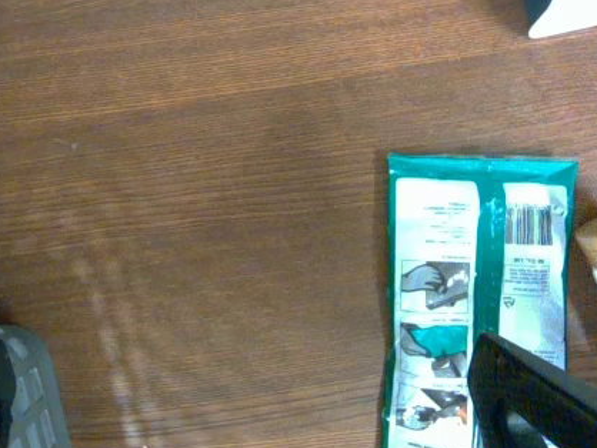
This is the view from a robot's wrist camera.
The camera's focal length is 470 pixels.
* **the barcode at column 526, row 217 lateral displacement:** 8.3 in right.
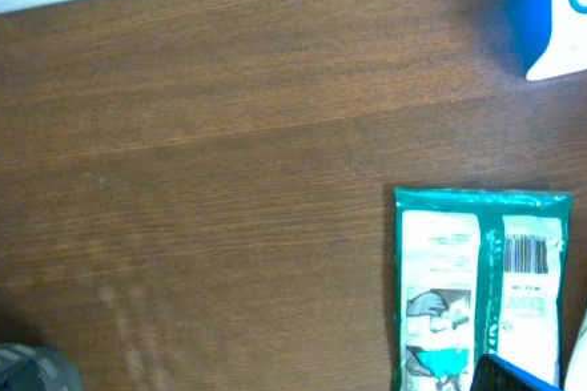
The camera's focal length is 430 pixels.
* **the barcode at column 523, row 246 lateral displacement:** 8.3 in right.
